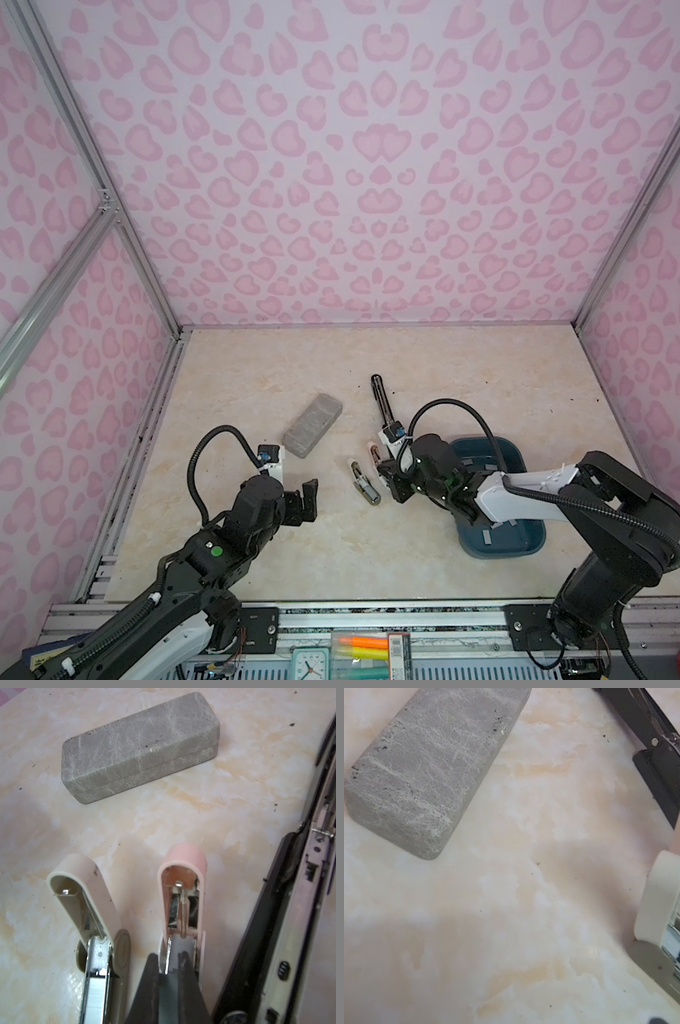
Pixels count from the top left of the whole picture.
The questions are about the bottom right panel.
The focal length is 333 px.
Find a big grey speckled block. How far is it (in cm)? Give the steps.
Location: (438, 752)
Endpoints: (392, 719), (486, 773)
Size in pixels = sqrt((486 - 392)^2 + (773 - 719)^2) = 108 px
Physical size ≈ 6.7 cm
Depth = focal length * physical size / size in pixels = 333 * 6.7 / 108 = 20.7 cm
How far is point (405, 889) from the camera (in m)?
0.20
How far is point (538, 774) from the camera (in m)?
0.26
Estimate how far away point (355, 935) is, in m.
0.18
